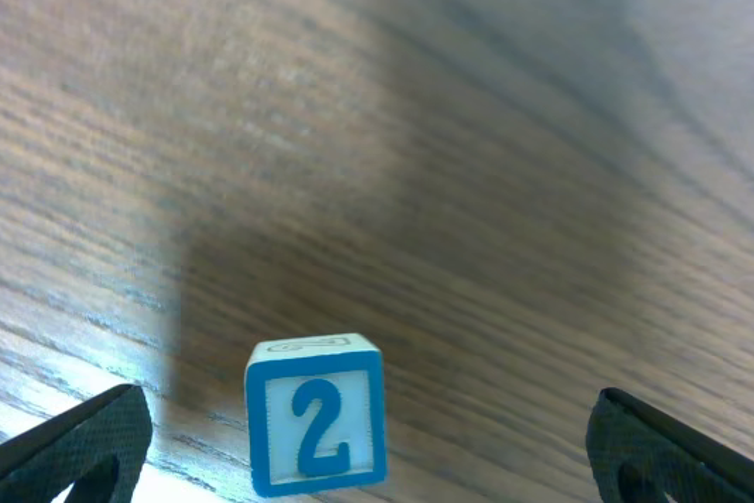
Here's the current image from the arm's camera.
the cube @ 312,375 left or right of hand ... Left
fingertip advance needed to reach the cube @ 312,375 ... 0.6 centimeters
